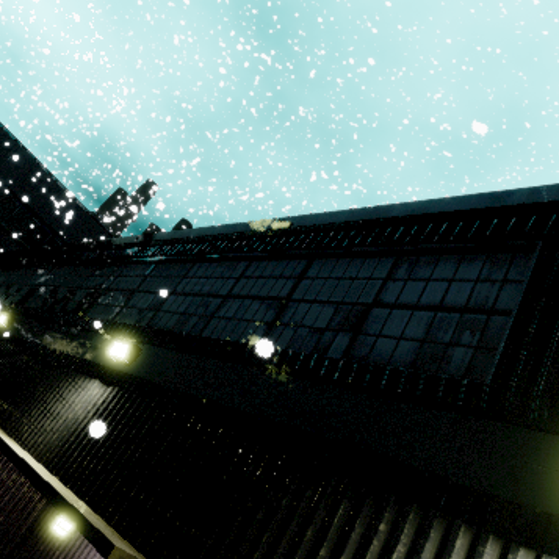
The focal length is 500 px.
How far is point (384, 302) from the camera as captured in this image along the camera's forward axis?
16.6ft

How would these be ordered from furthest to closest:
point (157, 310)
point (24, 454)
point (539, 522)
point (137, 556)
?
point (157, 310) > point (24, 454) > point (137, 556) > point (539, 522)

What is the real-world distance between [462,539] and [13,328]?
34.9ft

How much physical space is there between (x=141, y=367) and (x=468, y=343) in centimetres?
419

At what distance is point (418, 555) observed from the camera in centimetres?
309

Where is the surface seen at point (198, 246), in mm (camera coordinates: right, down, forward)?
(-1372, -530, 8256)

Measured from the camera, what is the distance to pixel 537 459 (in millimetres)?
3110

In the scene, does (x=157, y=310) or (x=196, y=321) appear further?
(x=157, y=310)

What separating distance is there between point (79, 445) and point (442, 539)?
4621mm

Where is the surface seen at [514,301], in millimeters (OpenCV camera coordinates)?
(1911, 188, 4200)

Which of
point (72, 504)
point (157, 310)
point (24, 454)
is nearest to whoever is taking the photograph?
point (72, 504)

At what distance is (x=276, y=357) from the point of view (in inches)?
203

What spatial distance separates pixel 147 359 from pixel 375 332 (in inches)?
128

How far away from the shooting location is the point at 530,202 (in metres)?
4.50

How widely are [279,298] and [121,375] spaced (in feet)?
8.12

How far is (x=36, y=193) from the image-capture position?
2845 cm

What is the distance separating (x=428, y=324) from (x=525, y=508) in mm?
1823

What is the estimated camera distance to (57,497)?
4.71 m

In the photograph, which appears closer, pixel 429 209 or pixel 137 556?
pixel 137 556

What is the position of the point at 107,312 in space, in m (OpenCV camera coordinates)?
(-3.13, 0.61, 8.90)

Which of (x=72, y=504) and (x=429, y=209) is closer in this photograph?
(x=72, y=504)

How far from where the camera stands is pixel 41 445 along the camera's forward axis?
6605 mm

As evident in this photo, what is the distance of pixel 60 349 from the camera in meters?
8.54
